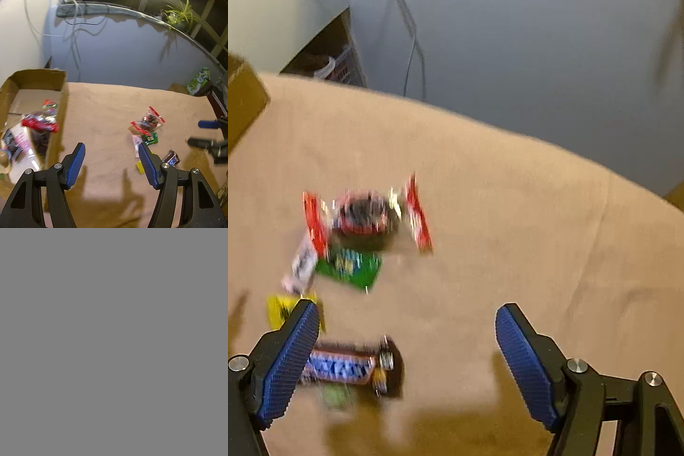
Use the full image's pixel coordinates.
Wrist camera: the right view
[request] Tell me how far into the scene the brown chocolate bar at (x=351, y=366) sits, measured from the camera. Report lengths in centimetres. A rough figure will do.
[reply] 16 centimetres.
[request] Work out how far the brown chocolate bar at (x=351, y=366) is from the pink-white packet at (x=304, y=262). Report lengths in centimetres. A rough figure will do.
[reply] 9 centimetres.
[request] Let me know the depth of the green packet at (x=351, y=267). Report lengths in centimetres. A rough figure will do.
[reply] 19 centimetres.
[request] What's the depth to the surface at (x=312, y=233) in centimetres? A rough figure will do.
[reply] 18 centimetres.
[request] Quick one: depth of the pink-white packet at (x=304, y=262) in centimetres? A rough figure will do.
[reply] 19 centimetres.
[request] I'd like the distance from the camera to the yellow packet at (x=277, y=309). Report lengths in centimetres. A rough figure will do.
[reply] 18 centimetres.
